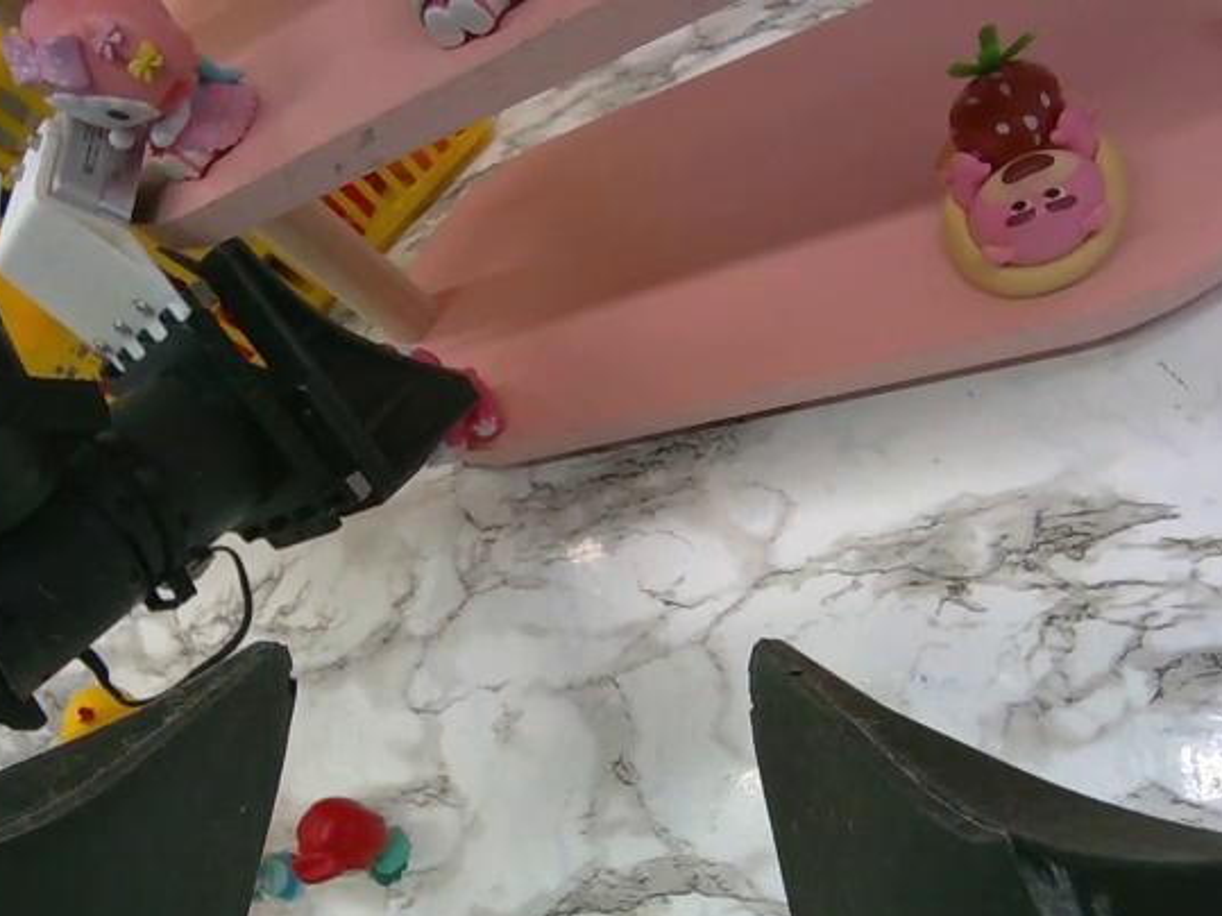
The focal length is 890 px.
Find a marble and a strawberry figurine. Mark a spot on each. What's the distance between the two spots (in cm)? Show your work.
Marble: pixel (1016, 549), depth: about 29.3 cm
Strawberry figurine: pixel (1007, 107), depth: about 26.4 cm
Offset across the image: about 13.4 cm
Depth offset = 29.3 - 26.4 = 2.9 cm
Straight-line distance = sqrt(offset across the image^2 + depth offset^2) = sqrt(13.4^2 + 2.9^2) = 13.7 cm
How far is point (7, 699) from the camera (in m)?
0.256
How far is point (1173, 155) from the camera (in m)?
0.282
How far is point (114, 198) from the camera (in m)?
0.276
